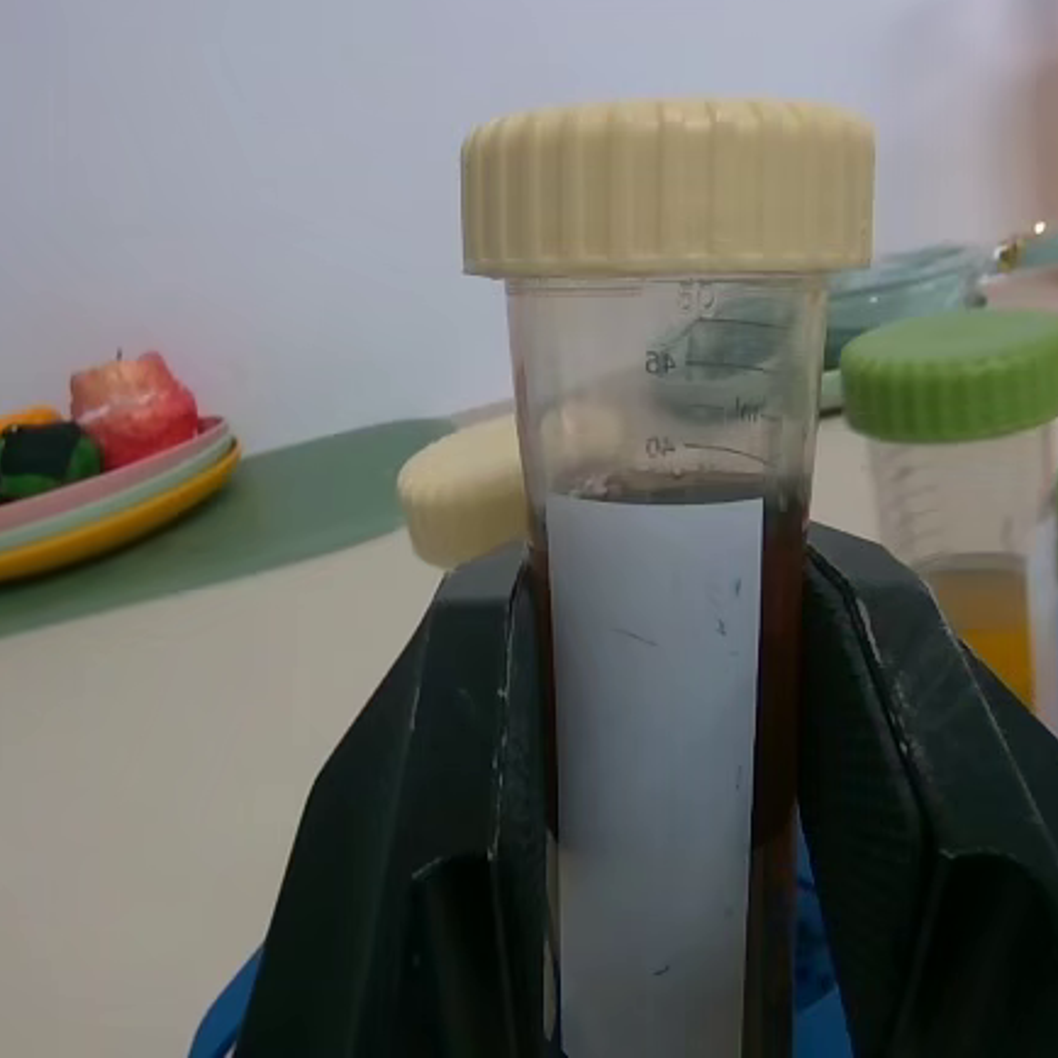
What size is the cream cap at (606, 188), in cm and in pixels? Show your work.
Real span: about 3.0 cm
Opposite edges: (461, 191), (871, 184)
Span in pixels = sqrt((871 - 461)^2 + (191 - 184)^2) = 410 px
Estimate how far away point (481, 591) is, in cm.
8.2
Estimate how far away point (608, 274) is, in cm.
6.8
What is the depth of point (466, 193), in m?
0.074
